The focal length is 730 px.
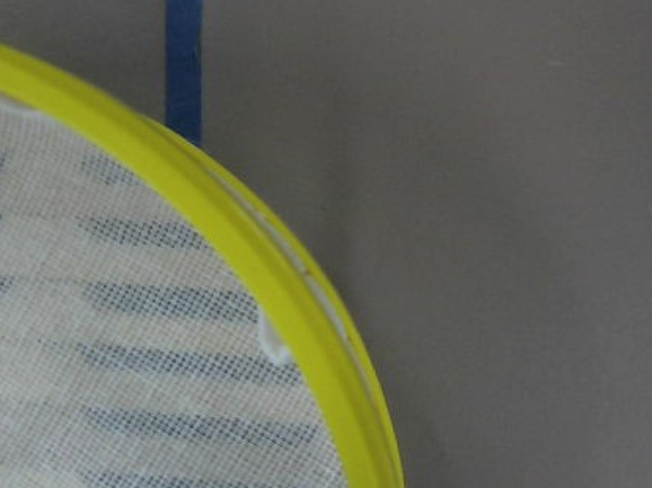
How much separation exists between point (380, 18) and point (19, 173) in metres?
0.11

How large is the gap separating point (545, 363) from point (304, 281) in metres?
0.11

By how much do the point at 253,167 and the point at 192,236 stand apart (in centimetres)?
5.8

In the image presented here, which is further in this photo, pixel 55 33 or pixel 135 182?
pixel 55 33

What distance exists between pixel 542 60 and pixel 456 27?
0.089 ft

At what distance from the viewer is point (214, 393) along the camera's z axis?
0.17m

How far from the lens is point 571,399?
0.704 ft

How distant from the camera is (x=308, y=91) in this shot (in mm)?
220

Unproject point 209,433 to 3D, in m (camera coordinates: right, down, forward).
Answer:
(-0.028, 0.046, 0.173)

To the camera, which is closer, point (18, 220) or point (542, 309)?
point (18, 220)

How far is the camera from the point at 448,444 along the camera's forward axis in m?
0.21

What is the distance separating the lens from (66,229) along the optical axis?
0.570ft

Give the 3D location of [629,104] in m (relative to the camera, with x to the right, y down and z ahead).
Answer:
(0.089, -0.041, 0.217)

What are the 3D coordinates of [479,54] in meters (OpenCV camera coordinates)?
(0.045, -0.056, 0.219)

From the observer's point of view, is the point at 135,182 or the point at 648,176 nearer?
the point at 135,182

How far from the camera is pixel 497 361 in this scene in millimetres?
216

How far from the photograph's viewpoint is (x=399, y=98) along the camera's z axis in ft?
0.72

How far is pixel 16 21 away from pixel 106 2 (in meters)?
0.03

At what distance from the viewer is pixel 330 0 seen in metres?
0.22

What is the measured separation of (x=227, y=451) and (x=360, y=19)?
13.0cm

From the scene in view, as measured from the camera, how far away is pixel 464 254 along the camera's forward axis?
0.712 ft
